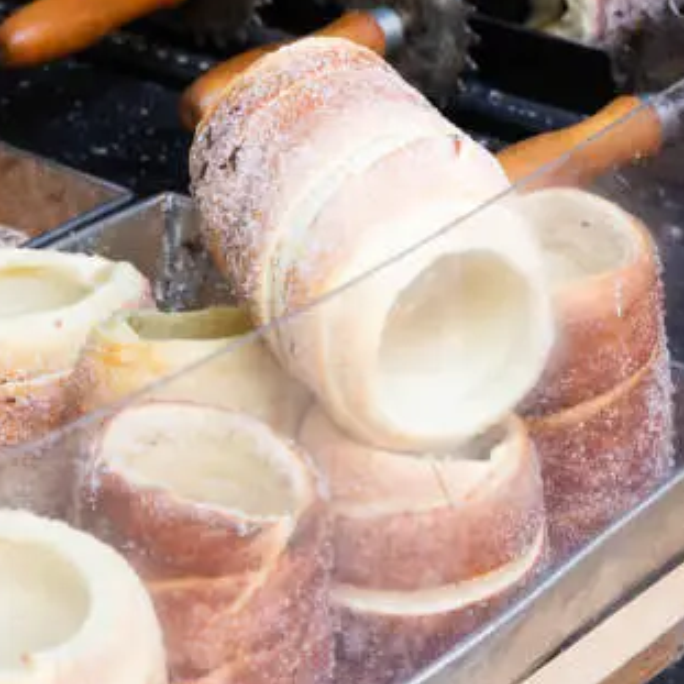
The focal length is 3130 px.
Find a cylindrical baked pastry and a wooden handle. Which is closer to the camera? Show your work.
Cylindrical baked pastry: pixel (381, 232), depth ≈ 85.3 cm
Wooden handle: pixel (238, 64), depth ≈ 114.3 cm
Compare the depths: 85.3 < 114.3
Closer to the camera: cylindrical baked pastry
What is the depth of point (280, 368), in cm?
85.0
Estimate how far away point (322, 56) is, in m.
0.897
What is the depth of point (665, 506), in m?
0.930
